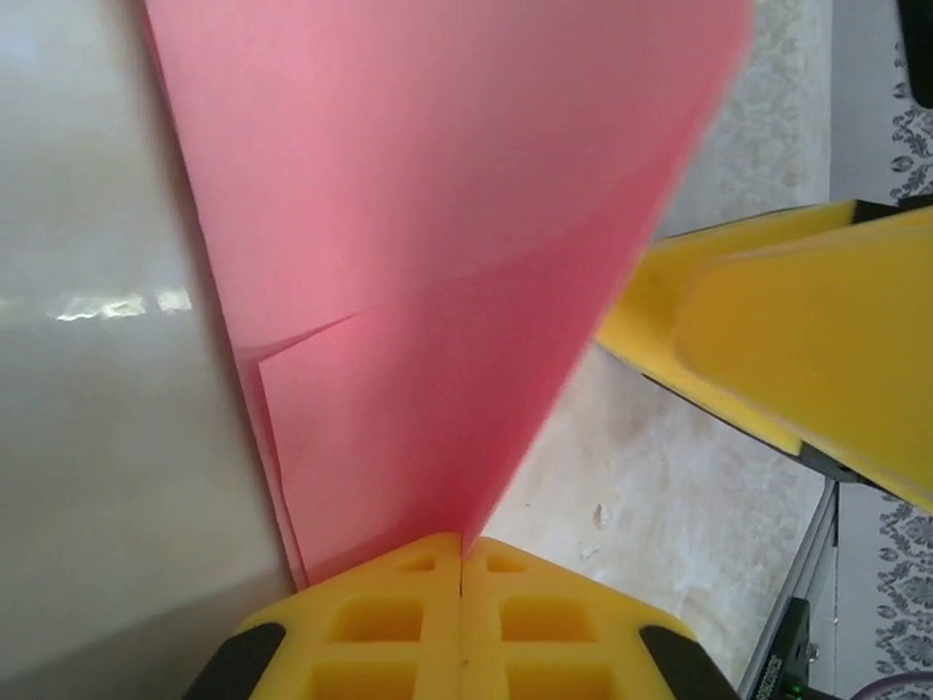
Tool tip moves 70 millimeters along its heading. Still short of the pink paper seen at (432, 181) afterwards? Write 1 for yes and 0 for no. 0
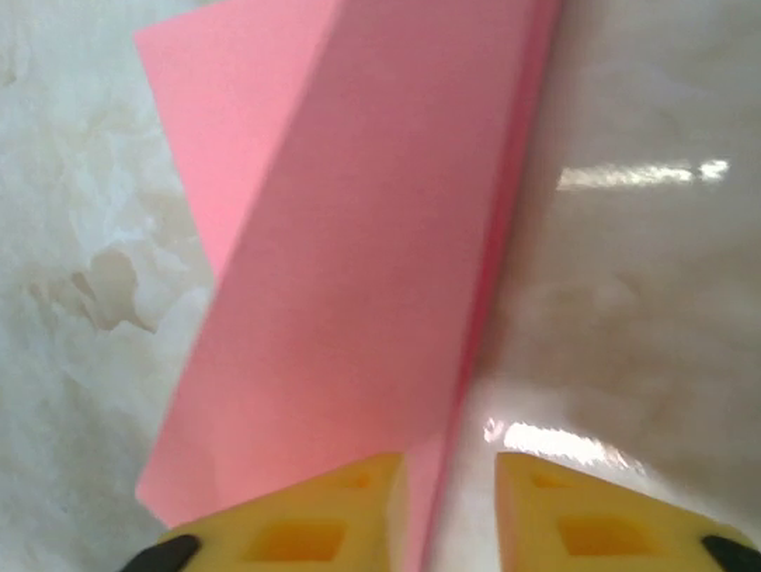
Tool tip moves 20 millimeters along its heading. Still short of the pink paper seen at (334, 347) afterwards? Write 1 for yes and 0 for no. 1
